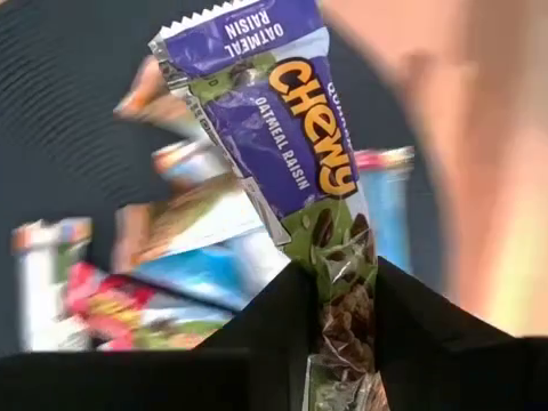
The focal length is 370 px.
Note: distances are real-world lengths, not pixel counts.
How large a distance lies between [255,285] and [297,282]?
4.97 inches

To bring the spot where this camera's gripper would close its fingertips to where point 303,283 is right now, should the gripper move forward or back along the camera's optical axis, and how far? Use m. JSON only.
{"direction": "back", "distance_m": 0.023}

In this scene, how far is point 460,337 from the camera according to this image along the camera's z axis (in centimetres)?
5.7

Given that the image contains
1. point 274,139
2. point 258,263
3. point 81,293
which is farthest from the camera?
point 81,293

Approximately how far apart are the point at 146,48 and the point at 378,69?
0.151 m

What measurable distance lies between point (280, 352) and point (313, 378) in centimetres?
4.4

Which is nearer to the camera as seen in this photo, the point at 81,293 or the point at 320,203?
the point at 320,203

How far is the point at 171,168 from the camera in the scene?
0.770ft

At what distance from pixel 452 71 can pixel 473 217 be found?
9.7cm

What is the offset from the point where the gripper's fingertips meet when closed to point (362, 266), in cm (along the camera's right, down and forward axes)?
(0.2, -0.4, -2.1)

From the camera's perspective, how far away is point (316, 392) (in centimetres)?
9.6

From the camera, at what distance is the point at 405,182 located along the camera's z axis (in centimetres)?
22.9

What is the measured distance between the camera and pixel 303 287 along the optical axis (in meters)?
0.084

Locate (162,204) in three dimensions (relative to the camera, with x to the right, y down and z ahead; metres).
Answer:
(-0.068, 0.000, 0.233)

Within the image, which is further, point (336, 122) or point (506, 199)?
point (506, 199)

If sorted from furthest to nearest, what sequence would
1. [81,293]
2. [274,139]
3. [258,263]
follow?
[81,293] → [258,263] → [274,139]

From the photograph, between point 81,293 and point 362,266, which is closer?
point 362,266

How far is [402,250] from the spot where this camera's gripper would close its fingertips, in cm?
13.4

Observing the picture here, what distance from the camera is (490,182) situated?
23.0cm

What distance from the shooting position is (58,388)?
3.7cm

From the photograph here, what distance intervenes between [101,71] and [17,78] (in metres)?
0.054

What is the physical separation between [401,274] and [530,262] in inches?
7.61

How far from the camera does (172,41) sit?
79 mm

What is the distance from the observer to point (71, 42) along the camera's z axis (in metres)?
0.249

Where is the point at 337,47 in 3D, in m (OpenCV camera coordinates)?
(0.042, -0.103, 0.238)

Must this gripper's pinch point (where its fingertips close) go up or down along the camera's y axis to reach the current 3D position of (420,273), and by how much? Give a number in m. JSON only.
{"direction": "down", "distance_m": 0.024}

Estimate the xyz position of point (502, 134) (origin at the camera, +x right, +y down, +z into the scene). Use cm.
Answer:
(15.0, -4.7, 23.1)
